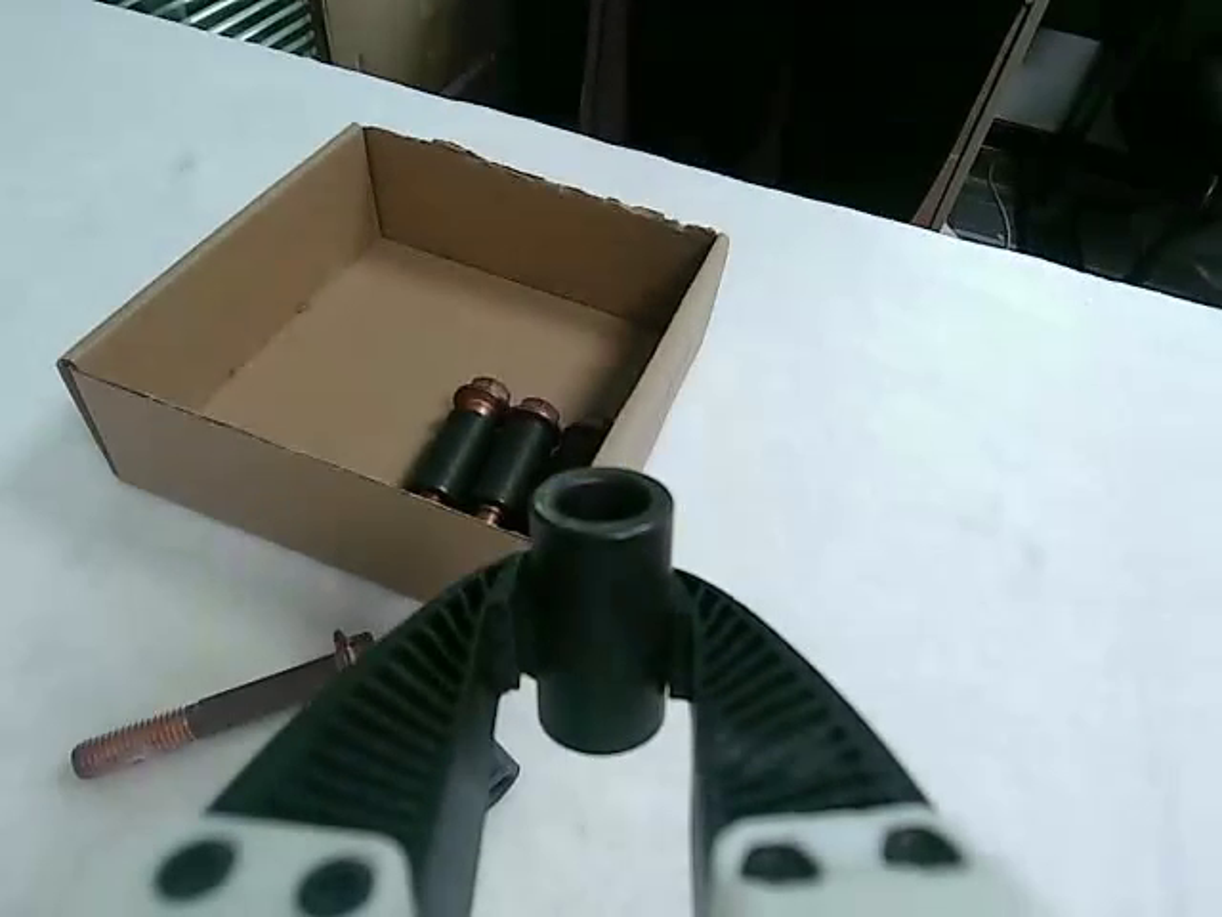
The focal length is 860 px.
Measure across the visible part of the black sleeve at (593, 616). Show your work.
Real size ≈ 4.3 cm
Opposite edges: (573, 750), (616, 469)
Size in the image = √((616 - 573)² + (750 - 469)²) = 284 px
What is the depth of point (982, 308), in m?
0.376
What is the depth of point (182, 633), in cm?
24.9
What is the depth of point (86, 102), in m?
0.410
